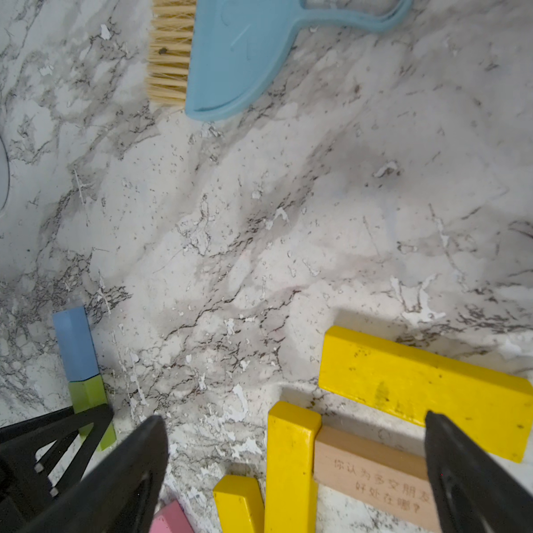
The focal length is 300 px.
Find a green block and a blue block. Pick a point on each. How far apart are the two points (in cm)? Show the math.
Green block: pixel (85, 391), depth ≈ 26.4 cm
Blue block: pixel (70, 320), depth ≈ 26.3 cm
Difference across the image ≈ 6.0 cm
Depth difference = 26.4 − 26.3 = 0.1 cm
Straight-line distance = √(difference across the image² + depth difference²) = √(6.0² + 0.1²) = 6.0 cm
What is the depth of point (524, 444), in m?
0.122
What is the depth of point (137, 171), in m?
0.224
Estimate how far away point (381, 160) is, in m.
0.147
